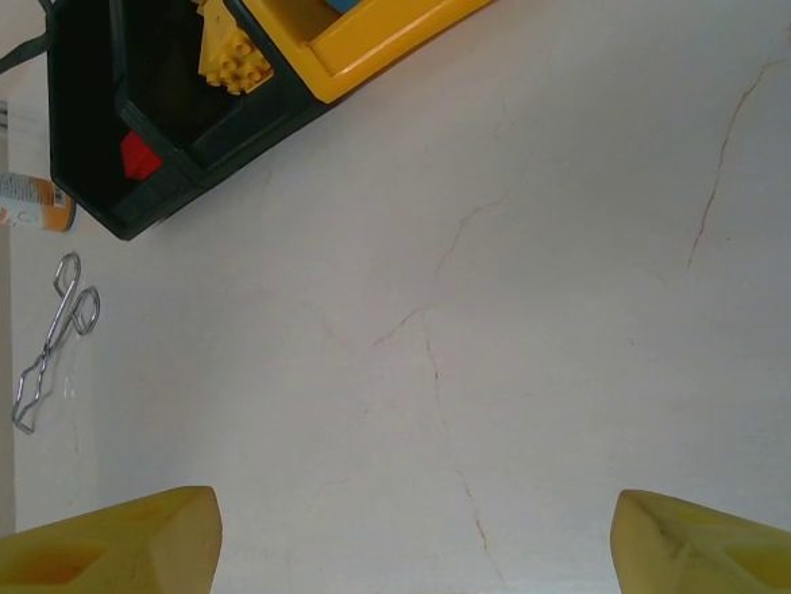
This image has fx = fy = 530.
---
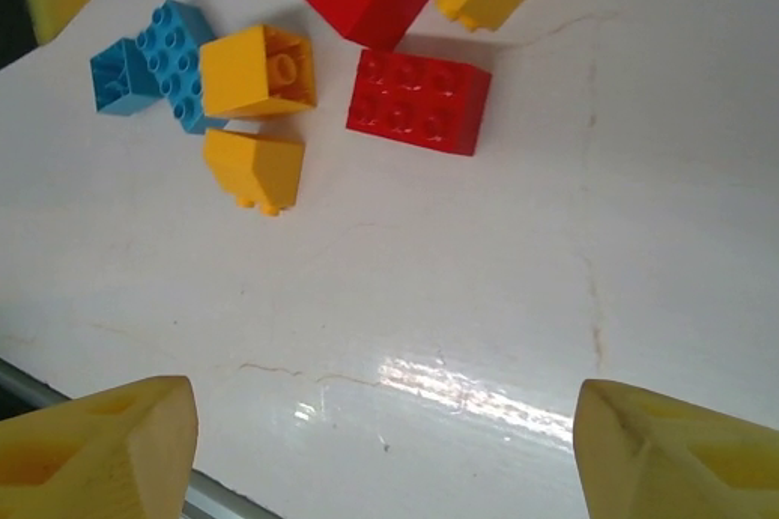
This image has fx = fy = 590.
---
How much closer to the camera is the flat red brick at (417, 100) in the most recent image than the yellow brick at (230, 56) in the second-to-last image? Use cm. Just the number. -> 9
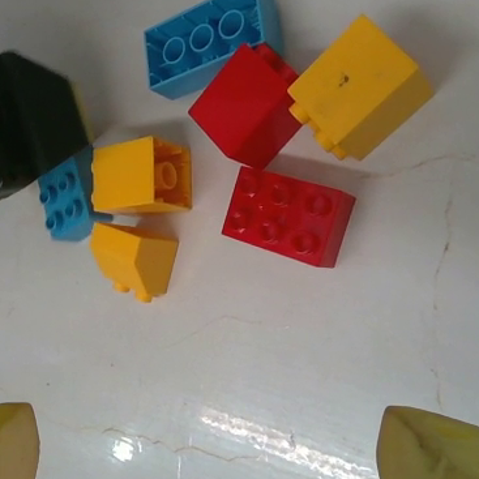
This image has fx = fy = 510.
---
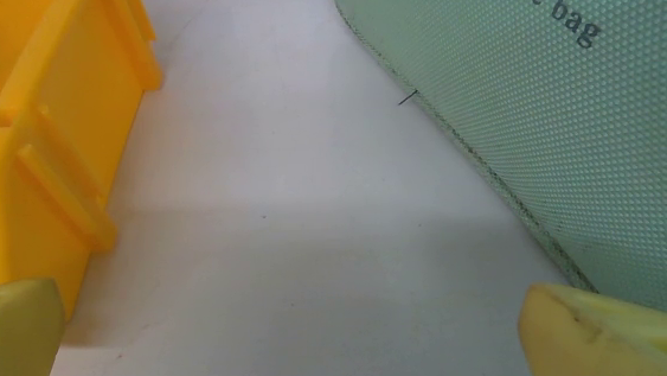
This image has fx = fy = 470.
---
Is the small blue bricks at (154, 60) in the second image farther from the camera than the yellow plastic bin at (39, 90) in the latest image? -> yes
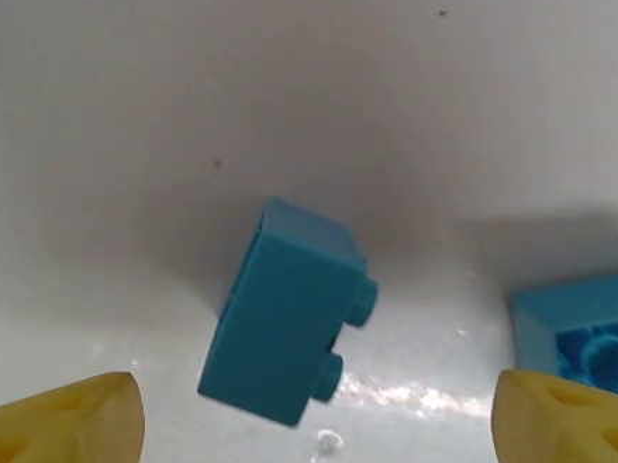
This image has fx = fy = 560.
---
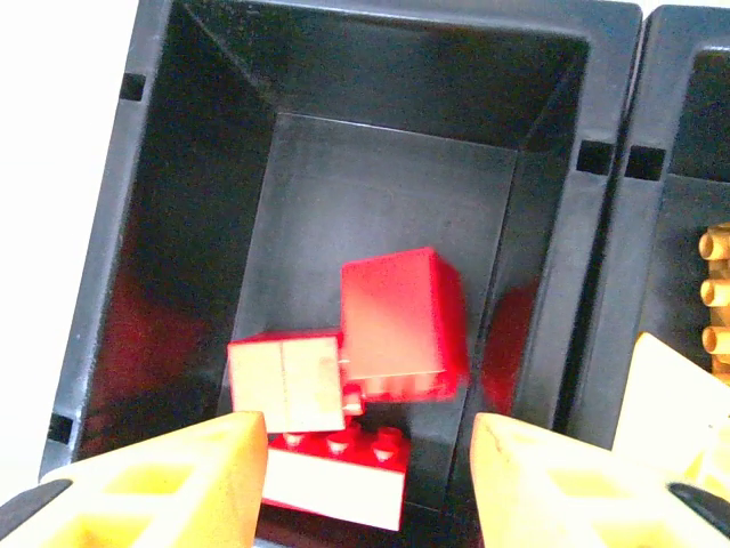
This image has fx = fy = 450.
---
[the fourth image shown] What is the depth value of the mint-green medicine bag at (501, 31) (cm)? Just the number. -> 14
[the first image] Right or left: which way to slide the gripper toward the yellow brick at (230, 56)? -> left
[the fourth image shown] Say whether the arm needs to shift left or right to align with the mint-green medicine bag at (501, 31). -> right
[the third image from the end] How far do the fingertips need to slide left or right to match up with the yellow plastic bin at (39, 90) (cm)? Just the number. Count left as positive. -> +8
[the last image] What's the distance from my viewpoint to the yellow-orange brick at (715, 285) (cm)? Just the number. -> 15
